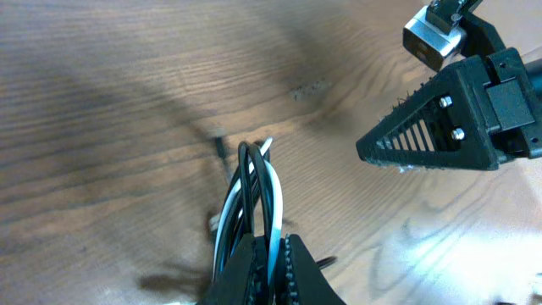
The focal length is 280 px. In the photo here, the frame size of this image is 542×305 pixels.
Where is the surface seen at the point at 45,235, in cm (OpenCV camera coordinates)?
(-16.3, 5.9, 19.4)

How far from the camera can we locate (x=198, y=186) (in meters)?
0.260

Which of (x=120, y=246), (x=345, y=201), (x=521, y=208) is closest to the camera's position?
(x=120, y=246)

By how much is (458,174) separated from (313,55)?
0.354 meters

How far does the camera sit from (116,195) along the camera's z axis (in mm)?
224

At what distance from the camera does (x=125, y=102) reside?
251 mm

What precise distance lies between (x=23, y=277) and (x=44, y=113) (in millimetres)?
120

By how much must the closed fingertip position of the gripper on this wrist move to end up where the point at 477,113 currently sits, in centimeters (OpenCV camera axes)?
(11.2, -5.5, 5.3)

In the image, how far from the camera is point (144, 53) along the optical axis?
274 mm

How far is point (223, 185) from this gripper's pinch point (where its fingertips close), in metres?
0.184

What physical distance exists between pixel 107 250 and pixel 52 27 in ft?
0.652

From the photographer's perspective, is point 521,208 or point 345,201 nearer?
point 345,201

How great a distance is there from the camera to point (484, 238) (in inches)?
19.02

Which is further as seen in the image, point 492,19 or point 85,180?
point 492,19

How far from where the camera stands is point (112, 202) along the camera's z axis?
22.1 centimetres

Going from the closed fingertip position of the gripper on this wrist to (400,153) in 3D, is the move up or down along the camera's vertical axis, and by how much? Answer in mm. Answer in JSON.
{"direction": "up", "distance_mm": 33}

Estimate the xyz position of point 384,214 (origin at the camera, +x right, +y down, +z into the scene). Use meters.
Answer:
(0.153, 0.085, 0.374)

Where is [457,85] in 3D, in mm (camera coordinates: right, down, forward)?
(104, -37, 153)

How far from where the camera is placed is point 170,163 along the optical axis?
0.254 m

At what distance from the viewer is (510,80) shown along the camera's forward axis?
6.00 inches

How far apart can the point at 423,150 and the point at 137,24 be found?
0.289m

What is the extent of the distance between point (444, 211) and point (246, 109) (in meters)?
0.366

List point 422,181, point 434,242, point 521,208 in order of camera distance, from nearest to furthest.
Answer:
1. point 434,242
2. point 422,181
3. point 521,208

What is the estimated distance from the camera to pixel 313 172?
335 millimetres

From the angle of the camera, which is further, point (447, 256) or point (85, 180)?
point (447, 256)

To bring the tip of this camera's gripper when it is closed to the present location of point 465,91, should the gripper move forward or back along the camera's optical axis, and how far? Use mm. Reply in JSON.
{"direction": "forward", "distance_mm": 55}

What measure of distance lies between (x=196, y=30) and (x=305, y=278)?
31.6 centimetres
